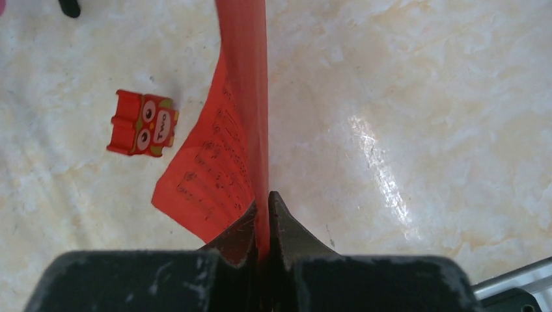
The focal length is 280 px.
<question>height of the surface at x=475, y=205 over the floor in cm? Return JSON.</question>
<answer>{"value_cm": 0.0}</answer>
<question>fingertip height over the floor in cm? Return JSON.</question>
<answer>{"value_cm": 11.8}</answer>
